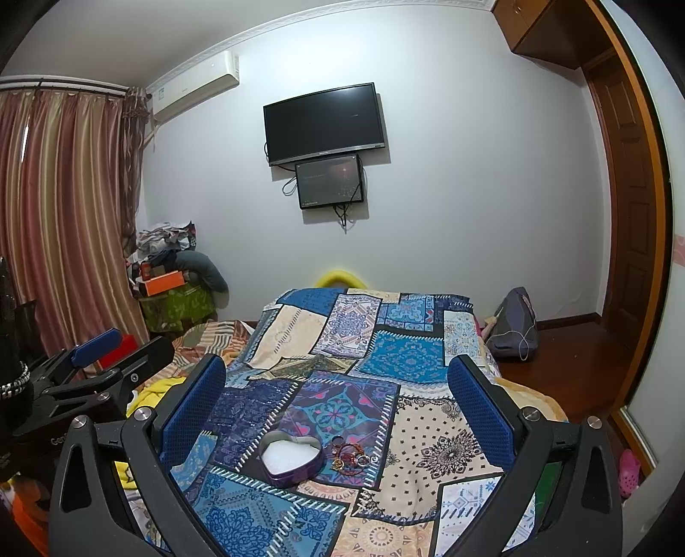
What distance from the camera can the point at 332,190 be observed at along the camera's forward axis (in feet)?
4.913

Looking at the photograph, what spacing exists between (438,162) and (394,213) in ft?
1.399

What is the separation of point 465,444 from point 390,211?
1.402 metres

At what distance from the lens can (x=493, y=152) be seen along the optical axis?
49.87 inches

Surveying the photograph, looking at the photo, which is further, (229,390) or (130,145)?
(130,145)

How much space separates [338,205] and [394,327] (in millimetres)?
991

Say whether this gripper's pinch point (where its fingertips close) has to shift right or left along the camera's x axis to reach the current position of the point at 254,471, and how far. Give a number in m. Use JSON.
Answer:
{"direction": "left", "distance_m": 0.123}

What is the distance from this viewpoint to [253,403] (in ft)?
1.572

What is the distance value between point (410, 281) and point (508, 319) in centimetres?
67.4

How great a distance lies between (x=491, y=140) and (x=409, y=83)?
2.041ft

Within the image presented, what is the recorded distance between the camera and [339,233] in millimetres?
1638

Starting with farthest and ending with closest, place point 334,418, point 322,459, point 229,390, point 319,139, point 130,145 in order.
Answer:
point 130,145 > point 319,139 > point 229,390 > point 334,418 > point 322,459

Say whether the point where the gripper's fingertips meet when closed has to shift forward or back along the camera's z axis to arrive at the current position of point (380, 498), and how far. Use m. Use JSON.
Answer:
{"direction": "forward", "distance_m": 0.141}

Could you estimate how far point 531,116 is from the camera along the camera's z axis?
3.632 feet

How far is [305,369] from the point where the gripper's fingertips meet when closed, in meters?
0.499

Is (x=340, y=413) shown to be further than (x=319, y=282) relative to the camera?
No

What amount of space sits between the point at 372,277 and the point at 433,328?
34.62 inches

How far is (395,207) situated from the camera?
4.974 feet

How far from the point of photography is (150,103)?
1.621 m

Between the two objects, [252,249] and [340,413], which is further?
[252,249]

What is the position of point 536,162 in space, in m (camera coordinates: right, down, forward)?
(1.310, -0.782, 1.198)

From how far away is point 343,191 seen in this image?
4.873ft

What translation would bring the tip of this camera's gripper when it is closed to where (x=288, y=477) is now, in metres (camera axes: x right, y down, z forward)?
(-0.064, 0.233, 0.164)

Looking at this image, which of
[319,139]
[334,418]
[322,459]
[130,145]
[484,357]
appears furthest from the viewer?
[130,145]

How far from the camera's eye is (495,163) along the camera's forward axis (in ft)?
4.209

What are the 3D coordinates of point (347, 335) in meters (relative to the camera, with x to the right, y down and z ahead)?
(0.045, 0.165, 0.841)

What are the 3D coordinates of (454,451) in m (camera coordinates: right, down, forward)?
(0.182, 0.254, 0.312)
